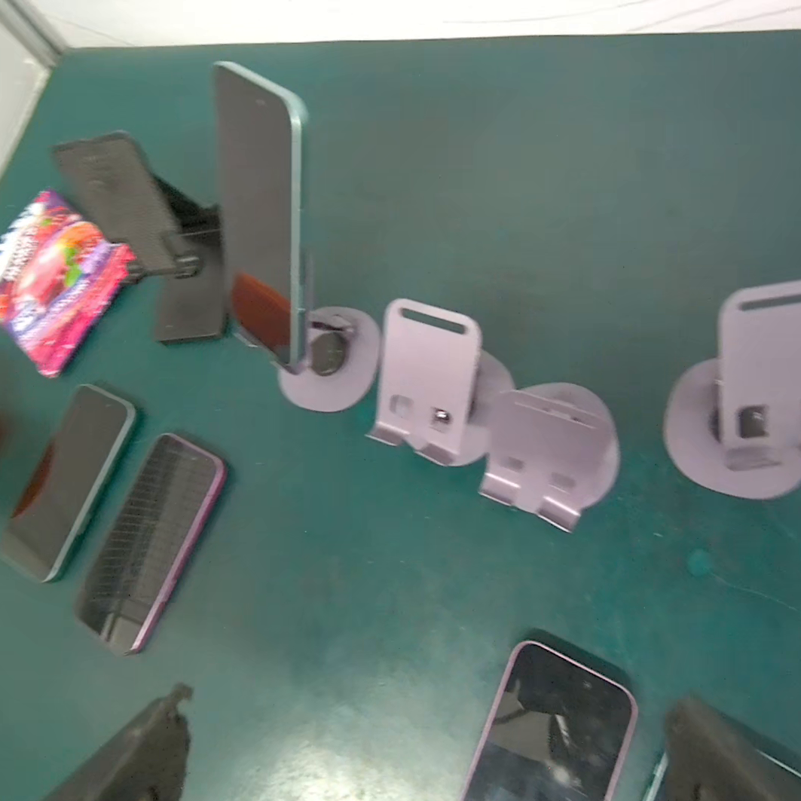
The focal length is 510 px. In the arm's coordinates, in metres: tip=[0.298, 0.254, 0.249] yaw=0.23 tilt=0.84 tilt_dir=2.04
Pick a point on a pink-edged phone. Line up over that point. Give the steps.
Pink-edged phone: at (131, 579)
Spot straight below the gripper: (520, 657)
Offset right in the image ≈ -0.287 m
Offset up in the image ≈ 0.051 m
Image right, in the arm's axes = (cos(yaw), sin(yaw)) = (cos(0.23), sin(0.23)) = (0.974, 0.228)
Image up, in the arm's axes = (-sin(yaw), cos(yaw)) = (-0.228, 0.974)
Move = offset right · image right + offset up · image up = -0.287 · (0.974, 0.228) + 0.051 · (-0.228, 0.974) = (-0.291, -0.016) m
Goal = tip + move = (0.298, 0.254) + (-0.291, -0.016) = (0.007, 0.238) m
Distance to move = √((-0.291)² + (-0.016)²) = 0.291 m
Already lined up (within 0.02 m)? 0.291 ≥ 0.02, so no
